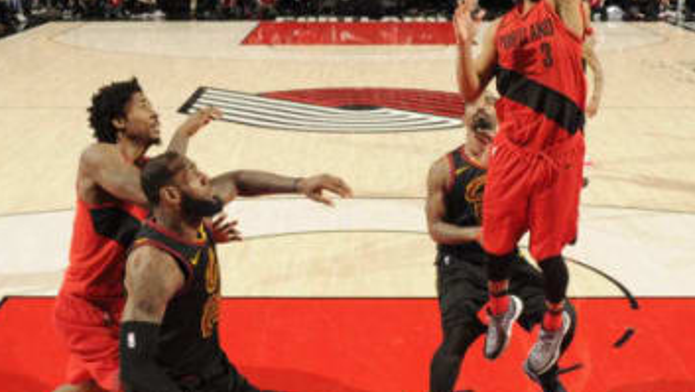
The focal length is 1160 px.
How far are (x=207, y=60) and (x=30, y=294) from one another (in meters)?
11.5

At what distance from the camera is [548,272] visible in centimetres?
492

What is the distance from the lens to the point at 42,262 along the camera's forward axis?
7607 mm

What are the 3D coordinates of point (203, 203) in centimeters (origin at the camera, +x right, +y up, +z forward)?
(-43, -2, 346)

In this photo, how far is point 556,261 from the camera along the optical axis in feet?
16.0

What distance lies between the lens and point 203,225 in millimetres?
3744

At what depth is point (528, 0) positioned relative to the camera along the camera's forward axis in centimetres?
481

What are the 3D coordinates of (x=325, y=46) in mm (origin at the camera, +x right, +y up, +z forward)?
(-375, 2592, 20218)

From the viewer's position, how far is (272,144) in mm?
11436

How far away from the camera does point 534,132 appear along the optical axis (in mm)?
4801

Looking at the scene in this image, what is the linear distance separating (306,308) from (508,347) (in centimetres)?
124

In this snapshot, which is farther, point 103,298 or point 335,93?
point 335,93

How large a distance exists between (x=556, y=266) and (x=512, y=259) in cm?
18

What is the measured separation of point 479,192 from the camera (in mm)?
4973

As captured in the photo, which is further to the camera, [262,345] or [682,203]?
[682,203]

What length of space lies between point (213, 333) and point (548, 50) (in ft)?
6.35

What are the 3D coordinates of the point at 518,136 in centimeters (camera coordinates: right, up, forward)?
(71, 25, 484)

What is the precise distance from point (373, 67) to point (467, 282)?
493 inches

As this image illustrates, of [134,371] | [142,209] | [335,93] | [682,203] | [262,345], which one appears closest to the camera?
[134,371]

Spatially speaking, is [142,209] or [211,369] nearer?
[211,369]

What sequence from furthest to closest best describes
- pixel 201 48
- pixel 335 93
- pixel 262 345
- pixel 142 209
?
pixel 201 48 → pixel 335 93 → pixel 262 345 → pixel 142 209

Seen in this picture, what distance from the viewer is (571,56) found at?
476cm

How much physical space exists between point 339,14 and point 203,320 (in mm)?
22343
